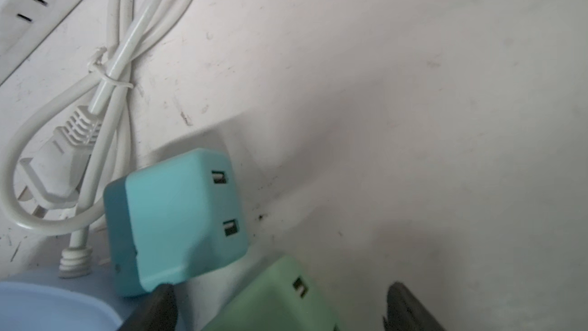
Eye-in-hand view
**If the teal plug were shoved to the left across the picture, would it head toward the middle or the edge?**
The edge

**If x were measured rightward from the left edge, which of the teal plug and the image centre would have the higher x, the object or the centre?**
The centre

